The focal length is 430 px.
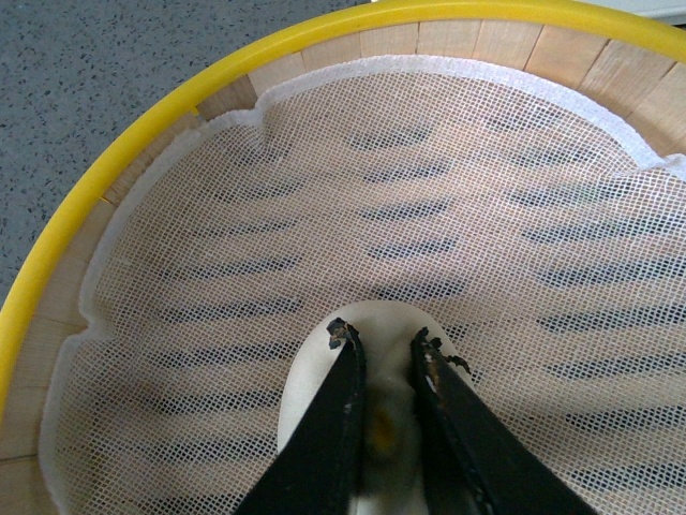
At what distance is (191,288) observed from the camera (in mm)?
133

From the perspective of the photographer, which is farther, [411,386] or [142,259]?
[142,259]

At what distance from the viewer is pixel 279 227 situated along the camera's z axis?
13.8cm

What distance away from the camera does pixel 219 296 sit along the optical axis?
13.4cm

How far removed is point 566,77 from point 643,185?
4.0 cm

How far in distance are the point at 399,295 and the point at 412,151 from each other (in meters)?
0.049

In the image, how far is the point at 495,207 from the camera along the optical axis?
0.134m

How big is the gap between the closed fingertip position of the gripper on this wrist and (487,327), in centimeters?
4.0

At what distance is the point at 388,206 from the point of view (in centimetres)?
13.9

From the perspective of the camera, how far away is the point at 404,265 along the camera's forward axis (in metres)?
0.131

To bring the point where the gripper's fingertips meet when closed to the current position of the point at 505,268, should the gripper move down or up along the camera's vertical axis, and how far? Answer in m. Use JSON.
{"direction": "up", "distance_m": 0.020}

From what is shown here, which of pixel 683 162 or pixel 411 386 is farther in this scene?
pixel 683 162

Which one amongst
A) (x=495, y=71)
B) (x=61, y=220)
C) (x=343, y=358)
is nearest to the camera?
(x=343, y=358)

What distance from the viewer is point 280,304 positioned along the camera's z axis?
0.132 metres

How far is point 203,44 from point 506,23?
0.147 metres

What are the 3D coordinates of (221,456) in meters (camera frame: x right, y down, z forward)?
(-0.034, 0.053, 0.118)

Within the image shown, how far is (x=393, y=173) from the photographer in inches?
5.52

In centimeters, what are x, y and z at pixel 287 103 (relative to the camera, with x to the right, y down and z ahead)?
(-1.7, -5.0, 13.2)

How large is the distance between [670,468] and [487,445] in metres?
0.081

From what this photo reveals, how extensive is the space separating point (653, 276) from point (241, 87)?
13.1cm

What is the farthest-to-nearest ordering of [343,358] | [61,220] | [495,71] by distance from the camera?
1. [495,71]
2. [61,220]
3. [343,358]

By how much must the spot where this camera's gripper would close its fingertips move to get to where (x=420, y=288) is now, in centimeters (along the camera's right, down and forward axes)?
(1.5, -1.4, 2.7)

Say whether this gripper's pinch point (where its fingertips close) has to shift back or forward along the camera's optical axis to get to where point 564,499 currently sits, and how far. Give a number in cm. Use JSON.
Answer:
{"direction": "back", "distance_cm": 4.5}

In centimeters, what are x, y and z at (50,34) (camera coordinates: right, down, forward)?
(-15.2, -12.0, 22.1)

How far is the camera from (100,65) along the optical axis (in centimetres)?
21.0

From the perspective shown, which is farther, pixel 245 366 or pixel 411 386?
pixel 245 366
